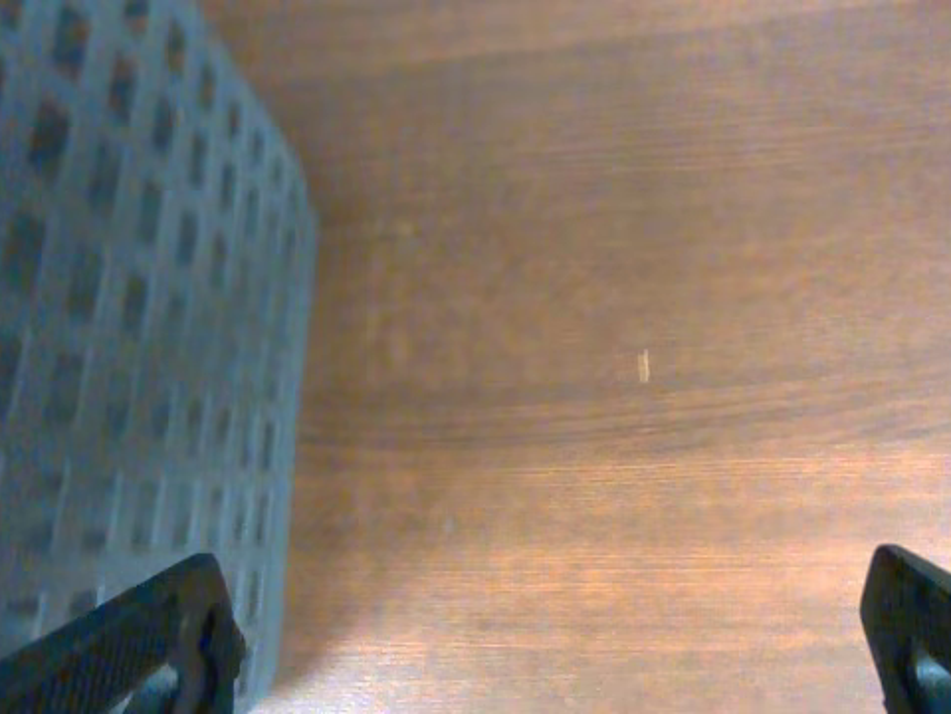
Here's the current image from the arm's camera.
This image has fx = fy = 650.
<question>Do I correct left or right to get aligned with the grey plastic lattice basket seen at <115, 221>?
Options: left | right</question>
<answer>left</answer>
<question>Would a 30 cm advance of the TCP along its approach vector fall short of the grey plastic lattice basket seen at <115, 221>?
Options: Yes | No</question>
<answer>No</answer>
